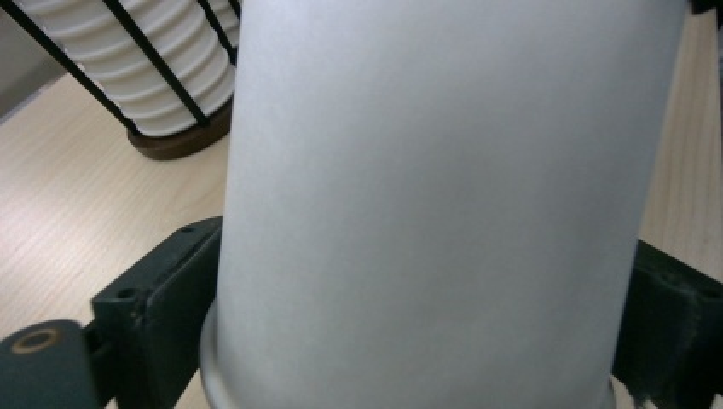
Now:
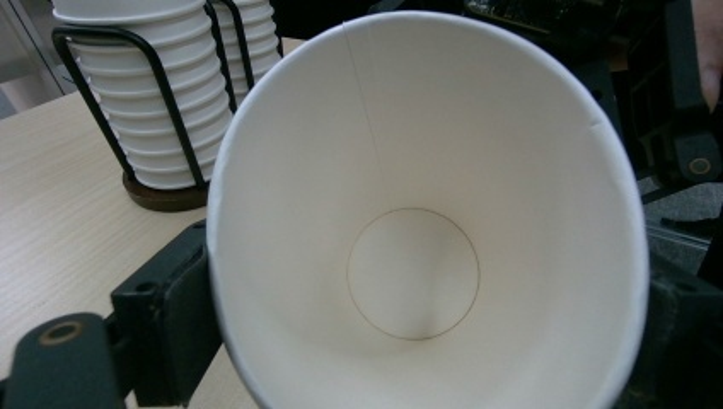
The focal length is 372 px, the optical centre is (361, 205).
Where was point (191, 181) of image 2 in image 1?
[192, 118]
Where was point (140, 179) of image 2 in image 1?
[143, 131]
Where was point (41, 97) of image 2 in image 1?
hidden
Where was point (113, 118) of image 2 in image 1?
[86, 66]
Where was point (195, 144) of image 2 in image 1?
[179, 74]
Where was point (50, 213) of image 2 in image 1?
[72, 187]
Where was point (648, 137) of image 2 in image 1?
out of view
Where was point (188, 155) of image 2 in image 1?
[177, 90]
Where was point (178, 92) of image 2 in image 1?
[136, 12]
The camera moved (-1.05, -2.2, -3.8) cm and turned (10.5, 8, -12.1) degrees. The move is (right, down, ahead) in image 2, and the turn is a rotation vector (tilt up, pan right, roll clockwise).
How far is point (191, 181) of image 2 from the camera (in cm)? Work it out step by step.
Same point in image 1: (192, 118)
Lens distortion: small
Corrected for the turn = (192, 118) rotated by (-10.5, -8, 12.1) degrees = (149, 144)
Parallax in x = 149 - 191 = -42 px
Pixels from centre = 149 - 361 = -212 px
Depth = (focal length * move right - pixels from centre * move ahead) / parallax = (372 * (-1.05) - (-212) * (-3.8)) / (-42) = (-390.6 - 805.6) / (-42) = -1196.2 / (-42) = 28.5 cm
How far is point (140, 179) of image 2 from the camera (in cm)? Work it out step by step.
Same point in image 1: (143, 131)
Lens distortion: small
Corrected for the turn = (143, 131) rotated by (-10.5, -8, 12.1) degrees = (91, 144)
Parallax in x = 91 - 140 = -49 px
Pixels from centre = 91 - 361 = -270 px
Depth = (focal length * move right - pixels from centre * move ahead) / parallax = (372 * (-1.05) - (-270) * (-3.8)) / (-49) = (-390.6 - 1026) / (-49) = -1416.6 / (-49) = 28.9 cm
